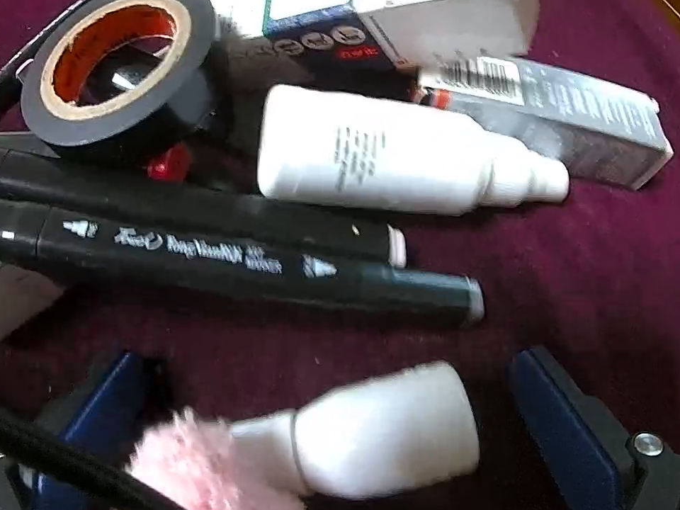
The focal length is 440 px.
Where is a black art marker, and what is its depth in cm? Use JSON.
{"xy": [49, 239], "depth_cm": 8.3}
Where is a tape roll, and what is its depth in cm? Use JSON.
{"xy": [183, 99], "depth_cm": 9.6}
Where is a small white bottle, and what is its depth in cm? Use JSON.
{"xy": [387, 435], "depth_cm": 8.0}
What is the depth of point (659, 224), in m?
0.128
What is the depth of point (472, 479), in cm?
9.5
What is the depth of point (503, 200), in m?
0.120
